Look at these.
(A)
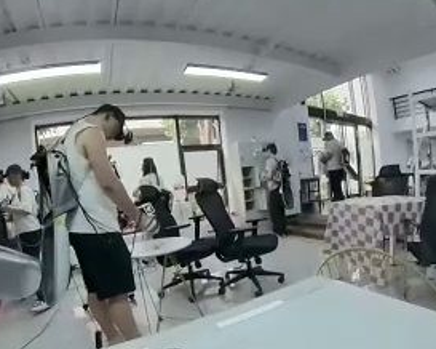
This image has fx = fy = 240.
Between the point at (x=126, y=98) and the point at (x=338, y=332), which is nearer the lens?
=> The point at (x=338, y=332).
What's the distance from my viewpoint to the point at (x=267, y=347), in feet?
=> 0.8 feet.
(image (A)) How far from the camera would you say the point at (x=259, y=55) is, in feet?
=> 10.6 feet.
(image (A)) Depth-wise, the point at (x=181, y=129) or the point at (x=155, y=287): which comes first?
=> The point at (x=155, y=287).
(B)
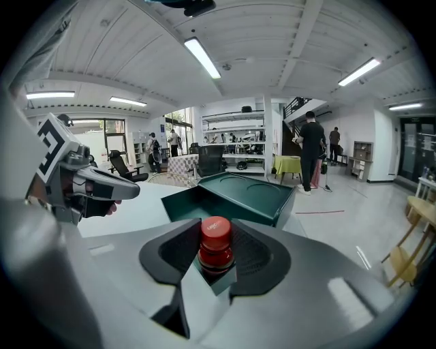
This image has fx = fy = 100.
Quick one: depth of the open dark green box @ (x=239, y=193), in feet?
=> 0.8 feet.
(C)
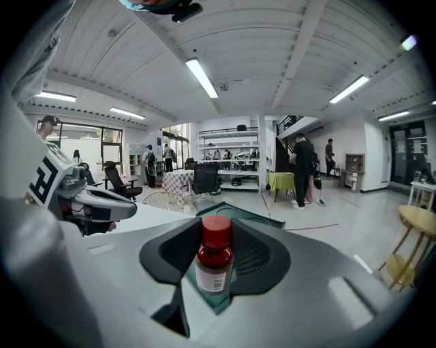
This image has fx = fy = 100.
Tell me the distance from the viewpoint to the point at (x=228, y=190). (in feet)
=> 11.4 feet.
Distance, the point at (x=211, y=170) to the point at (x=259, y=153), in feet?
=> 6.6 feet.
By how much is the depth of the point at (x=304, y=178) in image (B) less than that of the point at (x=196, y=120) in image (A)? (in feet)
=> 11.1 feet.
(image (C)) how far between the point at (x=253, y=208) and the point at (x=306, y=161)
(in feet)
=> 4.8 feet.
